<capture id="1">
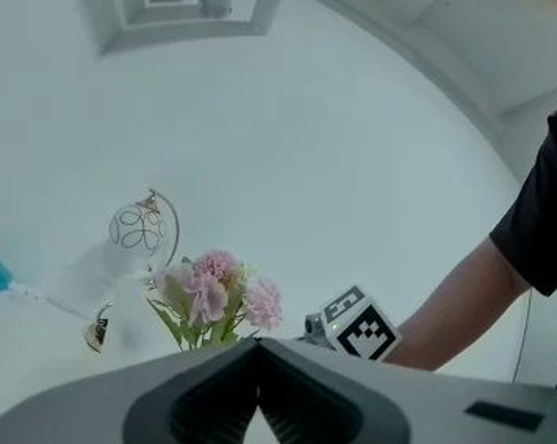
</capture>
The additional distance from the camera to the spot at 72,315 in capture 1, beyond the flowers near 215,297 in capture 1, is 277 millimetres.
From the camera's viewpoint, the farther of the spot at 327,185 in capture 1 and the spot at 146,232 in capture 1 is the spot at 327,185 in capture 1.
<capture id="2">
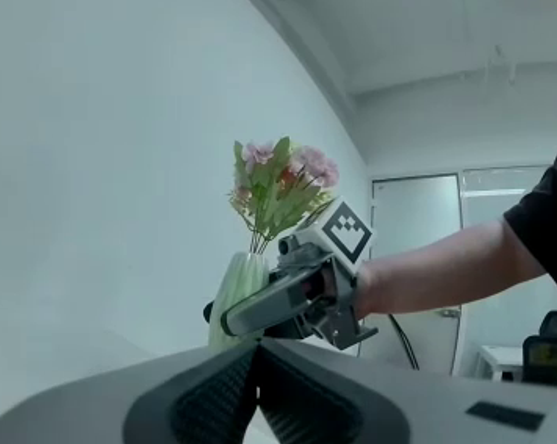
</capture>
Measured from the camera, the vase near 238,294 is 214 millimetres away.
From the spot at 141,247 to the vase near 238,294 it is 525 millimetres.
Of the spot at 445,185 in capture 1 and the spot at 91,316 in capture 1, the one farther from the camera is the spot at 445,185 in capture 1.
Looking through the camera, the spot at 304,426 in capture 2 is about 72 millimetres away.
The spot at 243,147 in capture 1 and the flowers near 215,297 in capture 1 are 637 millimetres apart.
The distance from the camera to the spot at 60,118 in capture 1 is 550 millimetres.
